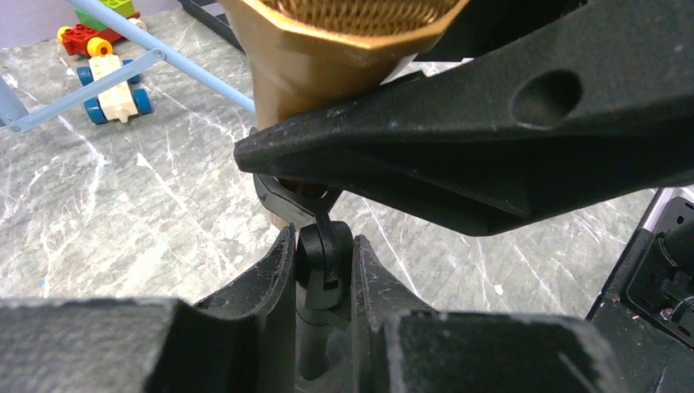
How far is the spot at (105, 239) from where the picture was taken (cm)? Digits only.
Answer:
31.5
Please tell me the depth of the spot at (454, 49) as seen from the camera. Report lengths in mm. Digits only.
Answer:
116
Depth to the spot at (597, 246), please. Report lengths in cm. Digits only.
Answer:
38.0
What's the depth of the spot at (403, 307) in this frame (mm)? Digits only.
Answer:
76
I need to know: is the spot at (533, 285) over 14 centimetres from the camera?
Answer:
yes
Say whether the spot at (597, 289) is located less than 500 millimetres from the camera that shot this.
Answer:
yes
